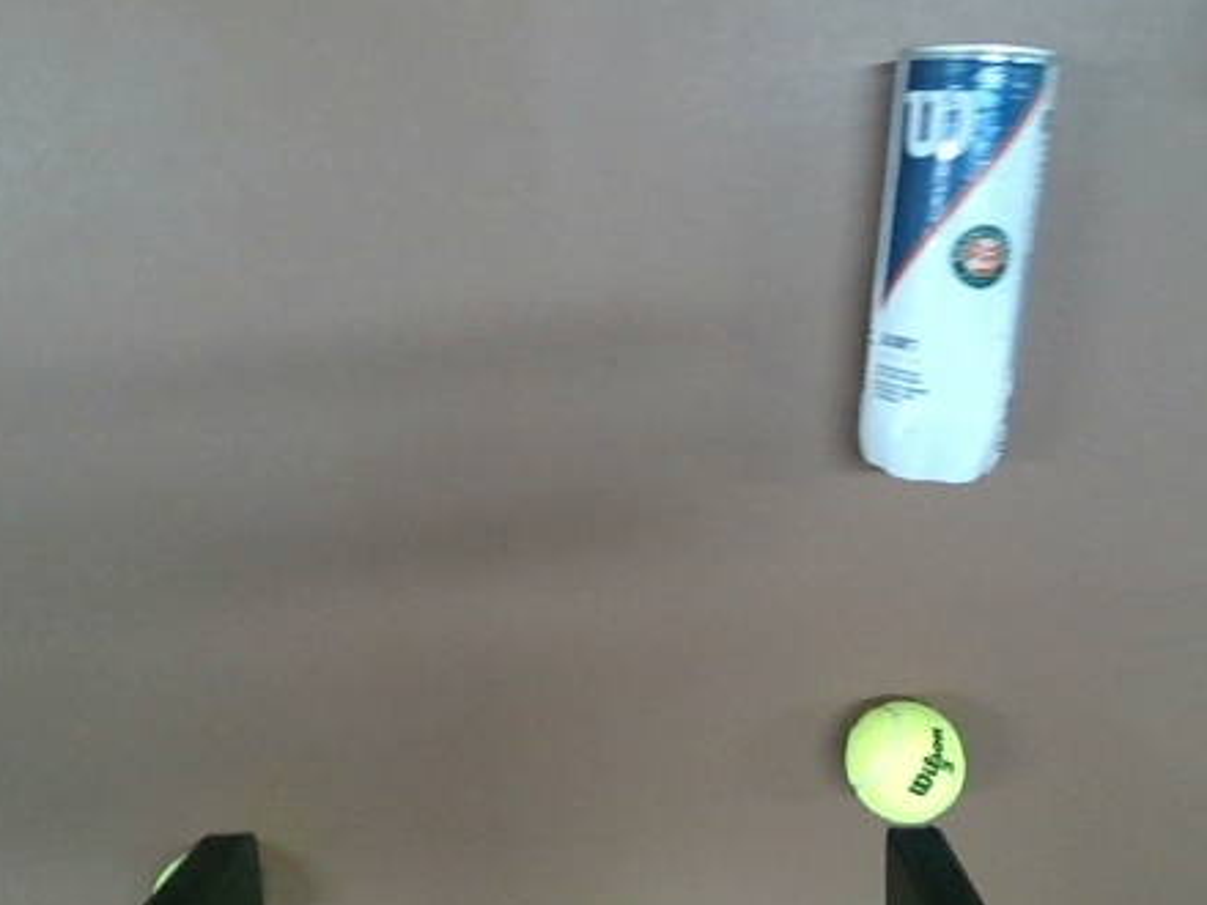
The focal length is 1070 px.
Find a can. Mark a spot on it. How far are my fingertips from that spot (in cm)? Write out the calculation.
Where the fingertips would meet: at (576, 845), depth ≈ 16.4 cm
Can: at (972, 124), depth ≈ 48.7 cm
Forward = object depth - fingertip depth = 48.7 - 16.4 = 32.3 cm
Right of the fingertips ≈ 16.1 cm
Down from the fingertips ≈ -21.4 cm
Total distance = √(forward² + right² + down²) = √(32.3² + 16.1² + (-21.4)²) = 42.0 cm
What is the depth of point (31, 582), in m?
0.68
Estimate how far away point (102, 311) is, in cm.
61.9
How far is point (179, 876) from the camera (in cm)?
15.7
